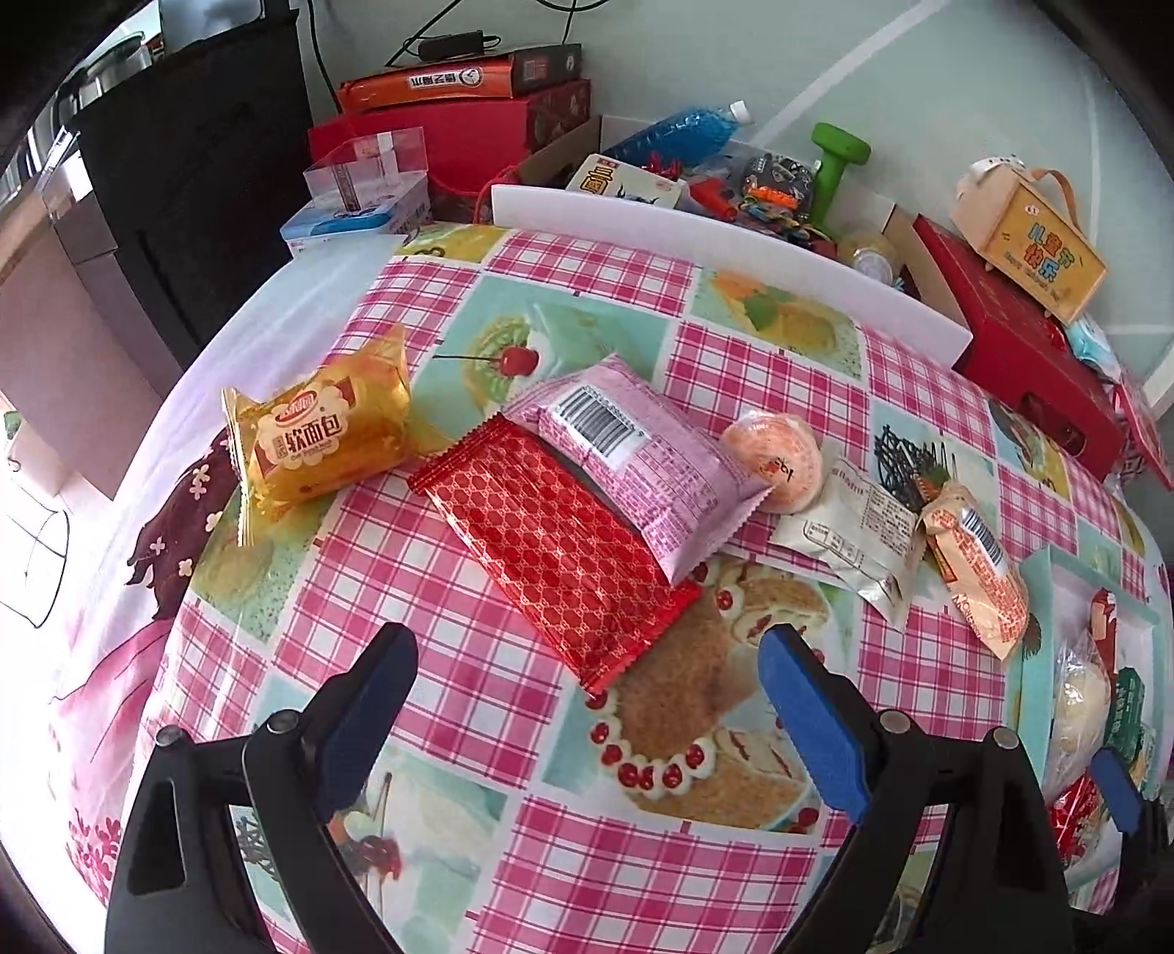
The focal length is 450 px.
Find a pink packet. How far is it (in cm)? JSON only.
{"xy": [639, 469], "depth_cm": 17.0}
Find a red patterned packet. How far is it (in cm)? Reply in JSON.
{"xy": [558, 544], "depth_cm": 17.7}
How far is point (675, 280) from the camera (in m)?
0.252
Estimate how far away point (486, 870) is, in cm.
12.5
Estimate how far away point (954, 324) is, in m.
0.246
